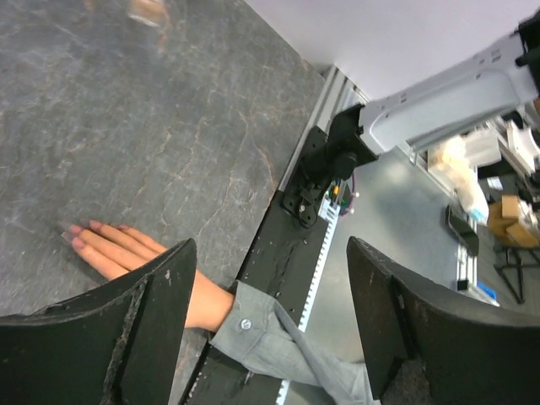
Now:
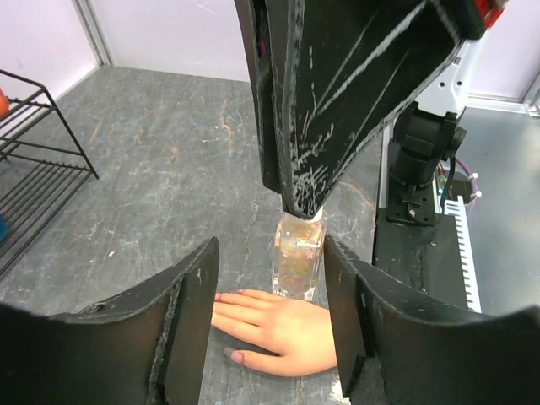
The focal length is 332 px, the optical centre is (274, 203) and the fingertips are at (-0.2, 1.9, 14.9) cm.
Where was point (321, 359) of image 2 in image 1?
[197, 318]
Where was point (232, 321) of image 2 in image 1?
[107, 261]
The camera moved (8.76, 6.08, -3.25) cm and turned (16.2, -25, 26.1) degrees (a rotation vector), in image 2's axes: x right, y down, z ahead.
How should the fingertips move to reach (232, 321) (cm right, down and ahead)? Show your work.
Same point in image 1: (107, 261)
Lens distortion: small
Corrected for the turn = (107, 261) rotated by (-16.2, 25, -26.1) degrees = (315, 392)
Shift in x = 315 - 232 = 83 px
Pixels from centre = 315 - 274 = 41 px
Depth = (focal length * move right - pixels from centre * move ahead) / shift = (332 * 8.76 - 41 * (-3.25)) / 83 = (2908.32 - (-133.25)) / 83 = 3041.57 / 83 = 36.6 cm
Right of the camera = (x - centre x) * depth / focal length = (232 - 274) * 36.6 / 332 = -4.6 cm
Down from the camera = (y - centre y) * depth / focal length = (321 - 203) * 36.6 / 332 = 13.0 cm
From the fingertips = (right, down, depth) - fingertips = (-4.6, 13.0, 36.6) - (-0.2, 1.9, 14.9) = (-4.4, 11.1, 21.7) cm
If I closed now, would that point be between the fingertips? no
